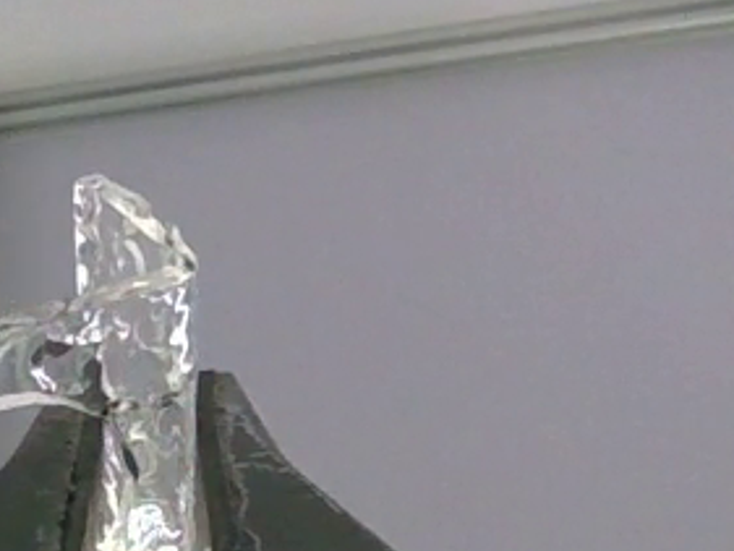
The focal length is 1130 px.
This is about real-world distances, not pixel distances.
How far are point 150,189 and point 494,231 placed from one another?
293 mm

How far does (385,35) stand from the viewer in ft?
3.15

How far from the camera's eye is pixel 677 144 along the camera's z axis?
0.94m

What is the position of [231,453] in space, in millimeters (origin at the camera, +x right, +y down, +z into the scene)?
(-14, 17, 110)

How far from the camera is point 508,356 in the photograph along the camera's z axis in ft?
2.95

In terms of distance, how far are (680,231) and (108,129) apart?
485mm

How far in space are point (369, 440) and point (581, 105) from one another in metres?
0.32

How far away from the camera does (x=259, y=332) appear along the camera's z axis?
0.92 metres

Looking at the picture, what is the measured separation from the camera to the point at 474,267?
0.92 m

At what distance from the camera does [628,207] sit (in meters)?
0.93

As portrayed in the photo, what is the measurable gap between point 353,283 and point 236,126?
0.584ft

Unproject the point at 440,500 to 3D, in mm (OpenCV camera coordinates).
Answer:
(50, 169, 869)

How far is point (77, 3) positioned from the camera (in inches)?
33.33

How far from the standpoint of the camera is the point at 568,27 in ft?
3.15

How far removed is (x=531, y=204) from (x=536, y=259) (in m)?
0.05

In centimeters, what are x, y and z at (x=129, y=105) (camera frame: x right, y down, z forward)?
(-21.3, -15.1, 98.0)

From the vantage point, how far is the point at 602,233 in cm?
92.3

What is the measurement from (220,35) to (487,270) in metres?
0.29
